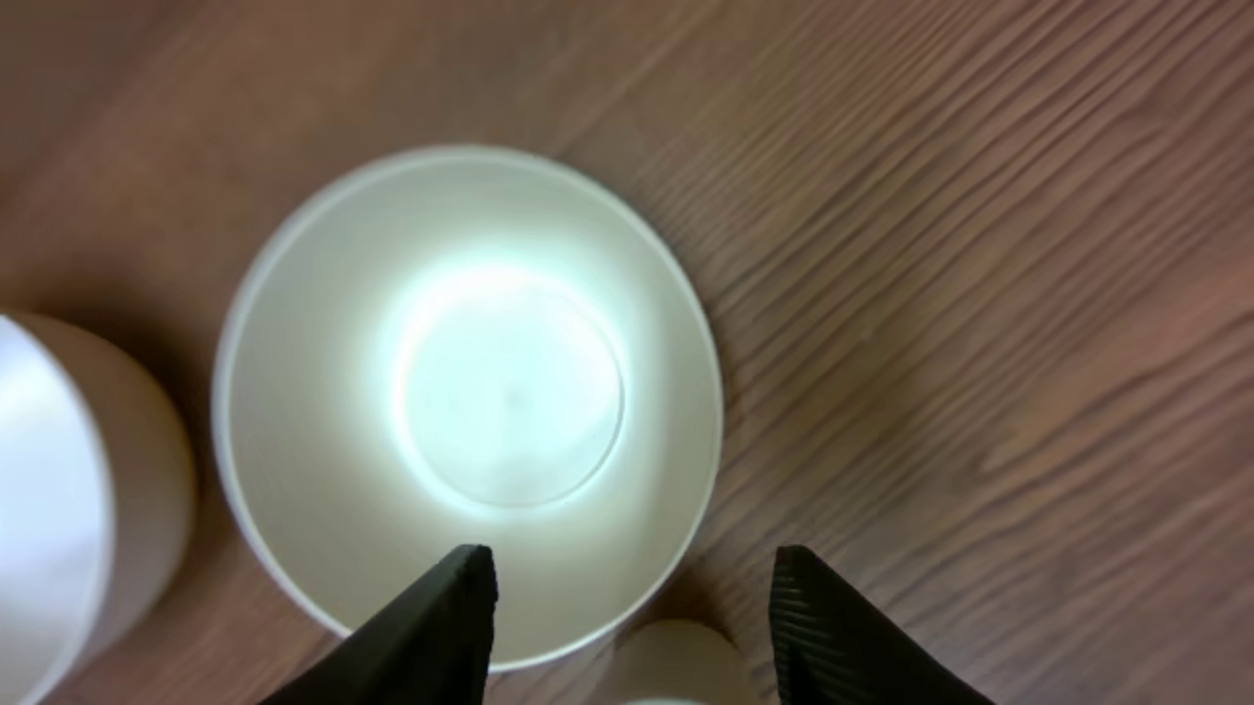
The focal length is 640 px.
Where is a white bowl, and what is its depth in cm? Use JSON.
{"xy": [467, 392], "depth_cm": 26.5}
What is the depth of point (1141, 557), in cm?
23.6
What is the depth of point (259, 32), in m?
0.275
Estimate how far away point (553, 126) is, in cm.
26.1
